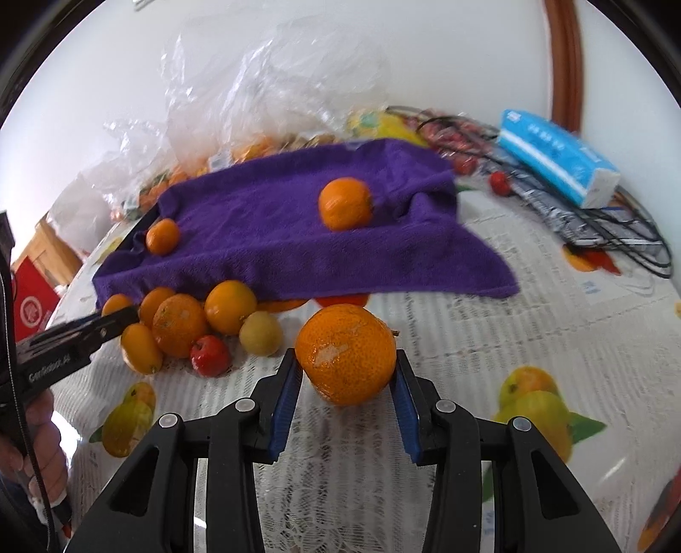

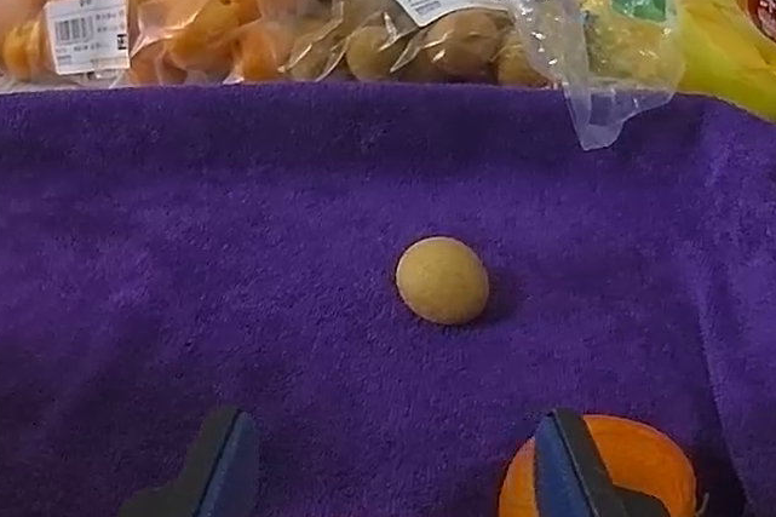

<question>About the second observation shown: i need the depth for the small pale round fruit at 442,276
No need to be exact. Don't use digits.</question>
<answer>twenty centimetres</answer>
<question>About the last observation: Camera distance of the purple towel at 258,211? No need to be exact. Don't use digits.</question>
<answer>twenty-five centimetres</answer>
